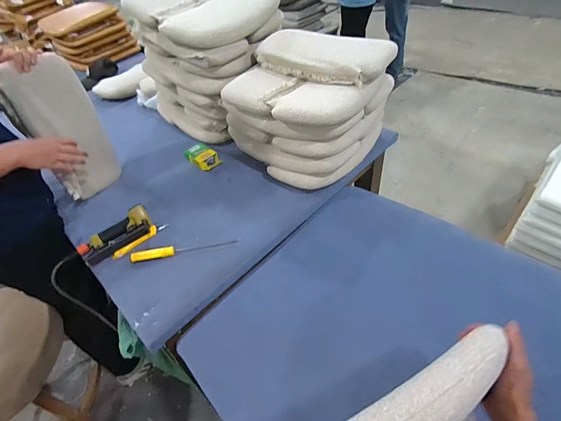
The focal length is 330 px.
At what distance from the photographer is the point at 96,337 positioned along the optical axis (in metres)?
1.26

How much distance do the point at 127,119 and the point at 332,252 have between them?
3.892ft

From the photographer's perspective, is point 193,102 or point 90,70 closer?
point 193,102

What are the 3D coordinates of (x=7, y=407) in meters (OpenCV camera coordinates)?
(-0.767, 0.554, 0.926)

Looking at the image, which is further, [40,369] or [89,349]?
[89,349]

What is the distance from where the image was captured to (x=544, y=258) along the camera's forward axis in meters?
1.22

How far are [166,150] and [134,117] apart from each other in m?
0.36

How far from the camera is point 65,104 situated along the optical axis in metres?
1.00

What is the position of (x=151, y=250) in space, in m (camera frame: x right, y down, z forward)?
(-0.356, 0.110, 0.905)

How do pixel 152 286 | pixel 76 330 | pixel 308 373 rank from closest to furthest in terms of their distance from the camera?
1. pixel 308 373
2. pixel 152 286
3. pixel 76 330

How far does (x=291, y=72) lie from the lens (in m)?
1.05

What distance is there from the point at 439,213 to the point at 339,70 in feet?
4.80

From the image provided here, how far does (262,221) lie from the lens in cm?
97.3

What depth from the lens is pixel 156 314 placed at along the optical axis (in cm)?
79.4

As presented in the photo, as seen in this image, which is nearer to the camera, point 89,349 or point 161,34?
point 161,34

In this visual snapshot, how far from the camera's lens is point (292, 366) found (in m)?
0.76

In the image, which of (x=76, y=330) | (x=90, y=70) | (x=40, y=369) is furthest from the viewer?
(x=90, y=70)

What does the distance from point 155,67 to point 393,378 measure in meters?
1.25

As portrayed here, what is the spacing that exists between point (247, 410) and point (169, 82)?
3.645 ft

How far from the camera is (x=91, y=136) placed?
1.09m

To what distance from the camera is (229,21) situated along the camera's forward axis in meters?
1.00

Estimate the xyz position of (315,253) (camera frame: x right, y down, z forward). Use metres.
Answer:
(0.095, 0.116, 0.909)

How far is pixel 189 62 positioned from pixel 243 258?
28.03 inches
